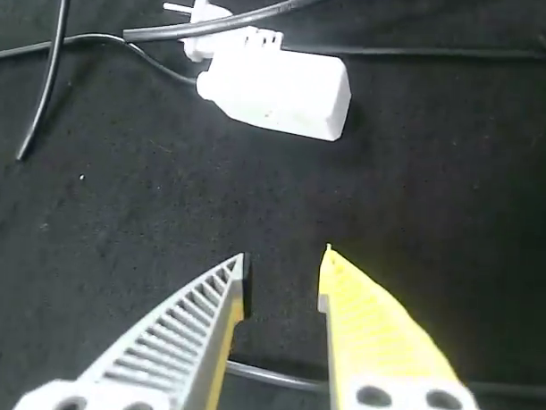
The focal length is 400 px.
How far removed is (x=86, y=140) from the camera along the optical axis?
25.3cm

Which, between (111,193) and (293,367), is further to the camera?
(111,193)

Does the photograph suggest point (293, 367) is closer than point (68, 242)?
Yes

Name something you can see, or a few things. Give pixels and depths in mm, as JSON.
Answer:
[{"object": "white outlet socket", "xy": [277, 83], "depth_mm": 183}]

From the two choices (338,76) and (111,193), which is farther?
(111,193)

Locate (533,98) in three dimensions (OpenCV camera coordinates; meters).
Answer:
(0.117, -0.048, 0.181)

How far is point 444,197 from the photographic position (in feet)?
0.613

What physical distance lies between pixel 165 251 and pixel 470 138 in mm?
166

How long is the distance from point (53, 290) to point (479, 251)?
9.27 inches

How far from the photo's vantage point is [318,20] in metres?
0.216

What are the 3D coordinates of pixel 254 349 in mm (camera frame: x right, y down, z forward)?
(-9, 72, 200)

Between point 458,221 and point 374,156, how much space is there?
0.160ft

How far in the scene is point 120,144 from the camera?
0.245 meters

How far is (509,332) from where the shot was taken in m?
0.170

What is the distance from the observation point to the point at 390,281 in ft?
0.617

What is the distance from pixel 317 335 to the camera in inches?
7.60

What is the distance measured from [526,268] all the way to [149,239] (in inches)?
7.39

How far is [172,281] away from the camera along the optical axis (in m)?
0.222
